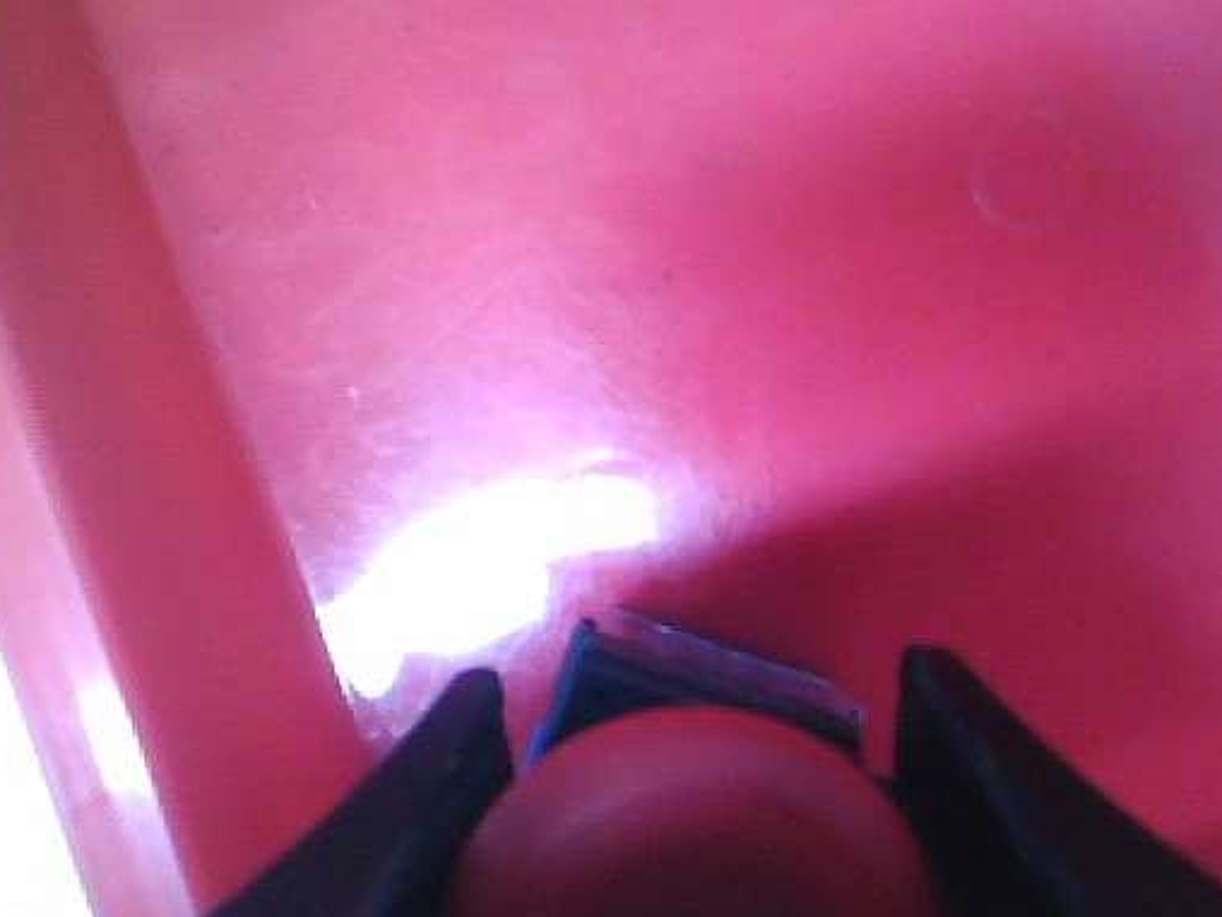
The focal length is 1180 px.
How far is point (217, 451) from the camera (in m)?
0.164
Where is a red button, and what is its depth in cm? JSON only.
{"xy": [696, 867], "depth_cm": 8.3}
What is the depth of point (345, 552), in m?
0.165
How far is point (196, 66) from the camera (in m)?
0.167
